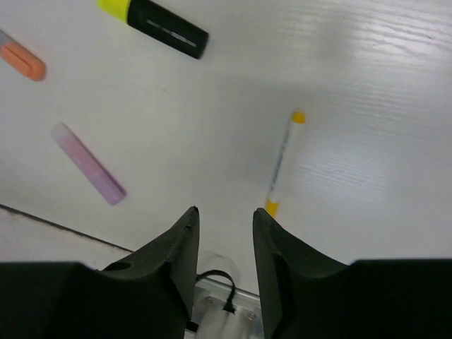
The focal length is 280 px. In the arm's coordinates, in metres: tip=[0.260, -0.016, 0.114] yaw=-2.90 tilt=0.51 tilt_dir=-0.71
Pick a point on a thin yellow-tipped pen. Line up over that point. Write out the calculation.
Thin yellow-tipped pen: at (282, 164)
Going straight down, the gripper lands at: (270, 138)
Error right in the image ≈ 0.014 m
Error up in the image ≈ -0.024 m
Image right, in the arm's axes = (cos(yaw), sin(yaw)) = (cos(-2.90), sin(-2.90)) = (-0.971, -0.239)
Image up, in the arm's axes = (-sin(yaw), cos(yaw)) = (0.239, -0.971)
Move = error right · image right + error up · image up = 0.014 · (-0.971, -0.239) + (-0.024) · (0.239, -0.971) = (-0.019, 0.020) m
Goal = tip + move = (0.260, -0.016) + (-0.019, 0.020) = (0.241, 0.004) m
Distance to move = √((-0.019)² + 0.020²) = 0.028 m
Already lined up (within 0.02 m)? 0.028 ≥ 0.02, so no
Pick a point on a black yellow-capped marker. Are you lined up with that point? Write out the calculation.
Black yellow-capped marker: at (154, 25)
Going straight down, the gripper lands at: (270, 138)
Error right in the image ≈ -0.103 m
Error up in the image ≈ 0.097 m
Image right, in the arm's axes = (cos(yaw), sin(yaw)) = (cos(-2.90), sin(-2.90)) = (-0.971, -0.239)
Image up, in the arm's axes = (-sin(yaw), cos(yaw)) = (0.239, -0.971)
Move = error right · image right + error up · image up = -0.103 · (-0.971, -0.239) + 0.097 · (0.239, -0.971) = (0.123, -0.070) m
Goal = tip + move = (0.260, -0.016) + (0.123, -0.070) = (0.383, -0.086) m
Distance to move = √(0.123² + (-0.070)²) = 0.142 m
Lined up (within 0.02 m)? 0.142 ≥ 0.02, so no
